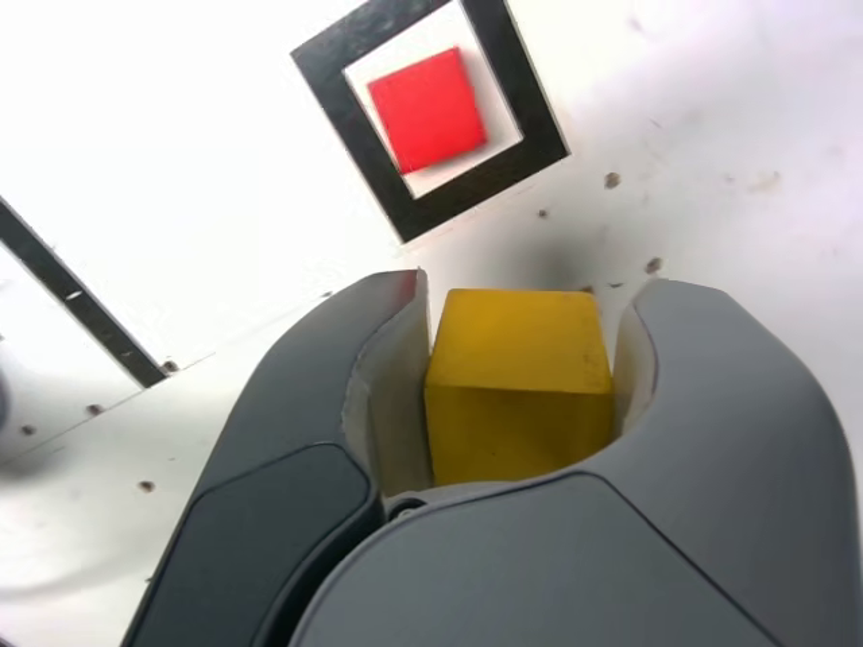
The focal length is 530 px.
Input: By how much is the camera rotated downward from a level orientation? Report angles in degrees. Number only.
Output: 63
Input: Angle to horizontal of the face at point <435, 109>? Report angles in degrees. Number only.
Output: 1
